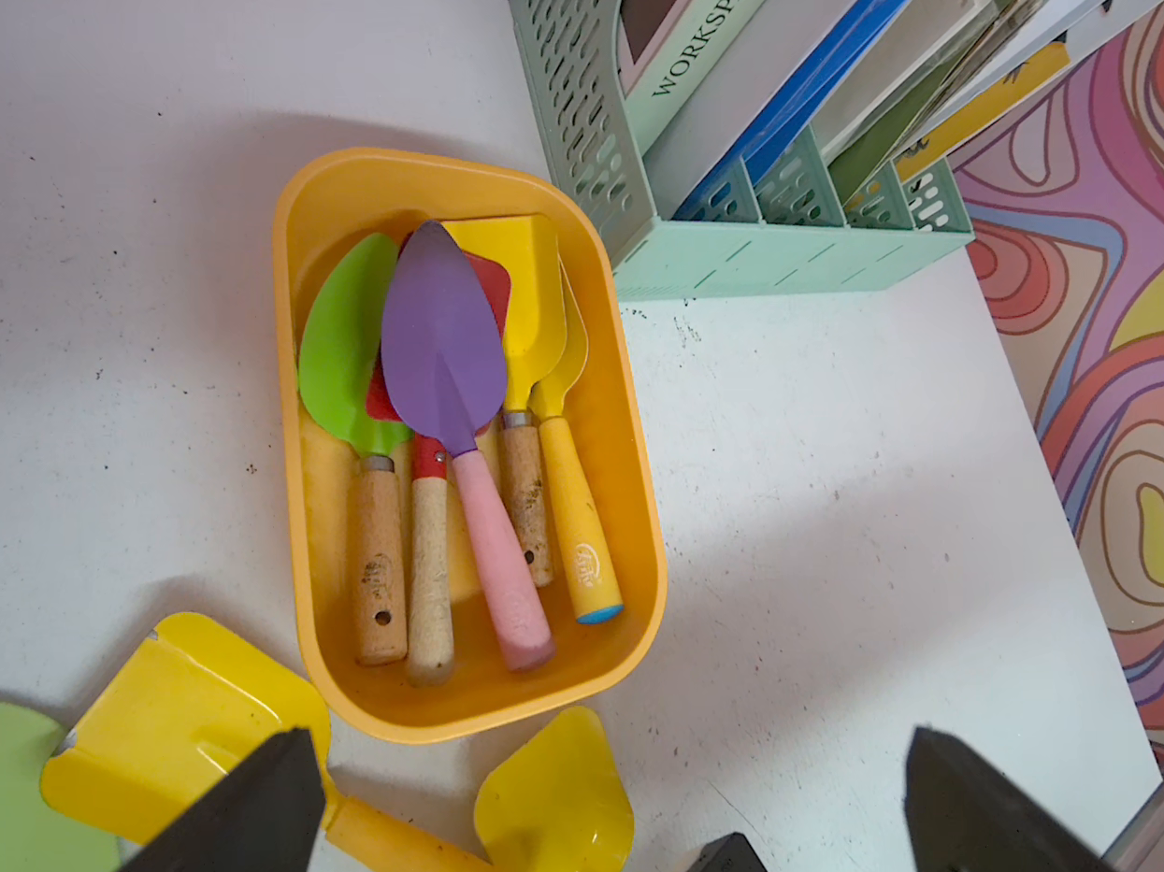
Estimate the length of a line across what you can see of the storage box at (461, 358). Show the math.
Physical size ≈ 24.6 cm
Edges: (445, 158), (492, 725)
Size in pixels = √((492 − 445)² + (725 − 158)²) = 569 px
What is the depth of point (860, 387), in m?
0.524
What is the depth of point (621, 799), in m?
0.325
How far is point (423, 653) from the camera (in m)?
0.277
